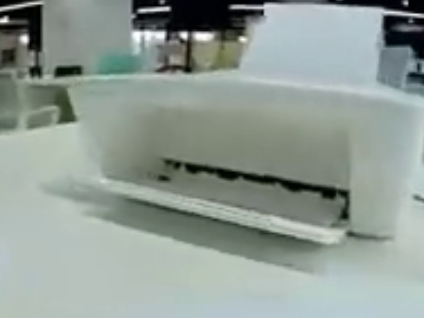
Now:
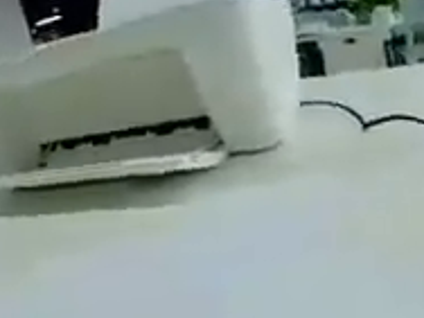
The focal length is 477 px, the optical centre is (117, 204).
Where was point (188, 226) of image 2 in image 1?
[316, 303]
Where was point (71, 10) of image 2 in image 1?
[179, 6]
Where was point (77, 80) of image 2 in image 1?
[231, 117]
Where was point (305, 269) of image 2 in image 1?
out of view
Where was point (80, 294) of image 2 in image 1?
out of view
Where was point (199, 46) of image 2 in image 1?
[362, 132]
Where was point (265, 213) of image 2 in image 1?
[384, 311]
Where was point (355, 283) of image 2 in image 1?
out of view
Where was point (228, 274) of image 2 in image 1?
out of view
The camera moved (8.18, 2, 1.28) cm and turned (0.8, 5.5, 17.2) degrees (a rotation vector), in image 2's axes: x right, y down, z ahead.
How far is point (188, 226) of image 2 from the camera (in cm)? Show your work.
Match in image 1: (316, 303)
Lens distortion: too large to triangulate
Depth: about 31.9 cm
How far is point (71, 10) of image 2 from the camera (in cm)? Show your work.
Match in image 1: (179, 6)
Lens distortion: too large to triangulate
Depth: about 550.7 cm
